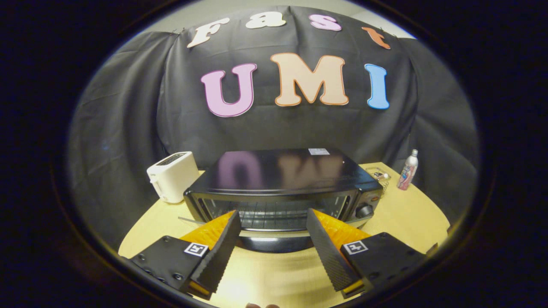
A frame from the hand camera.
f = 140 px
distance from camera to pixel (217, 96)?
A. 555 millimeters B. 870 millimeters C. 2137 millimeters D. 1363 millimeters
A. 555 millimeters
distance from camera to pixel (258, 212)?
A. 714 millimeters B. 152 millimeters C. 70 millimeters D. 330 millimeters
D. 330 millimeters
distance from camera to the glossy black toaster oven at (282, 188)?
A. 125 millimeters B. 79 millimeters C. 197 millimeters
C. 197 millimeters
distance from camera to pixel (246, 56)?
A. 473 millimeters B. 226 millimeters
A. 473 millimeters
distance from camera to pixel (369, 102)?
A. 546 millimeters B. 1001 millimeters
A. 546 millimeters
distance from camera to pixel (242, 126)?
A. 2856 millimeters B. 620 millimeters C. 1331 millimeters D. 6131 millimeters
B. 620 millimeters
